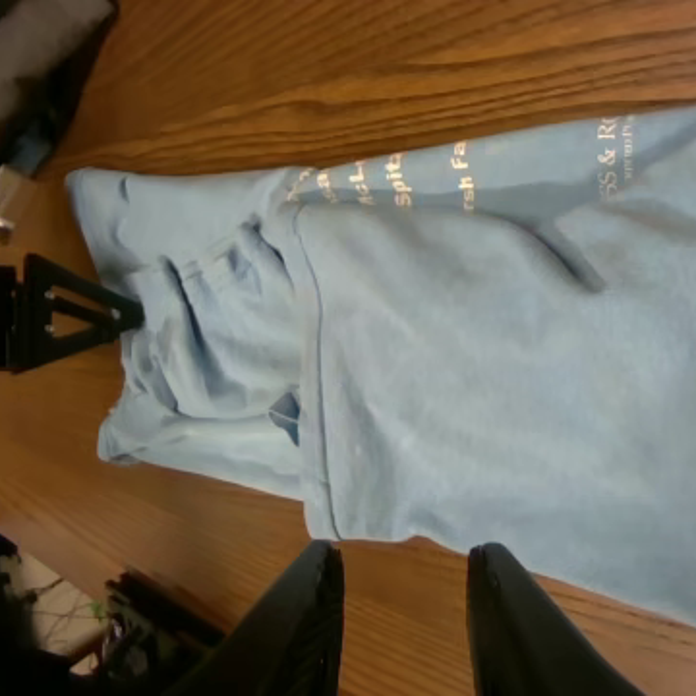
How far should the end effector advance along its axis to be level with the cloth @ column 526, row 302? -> Estimated 0.16 m.
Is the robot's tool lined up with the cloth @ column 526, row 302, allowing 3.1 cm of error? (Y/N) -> N
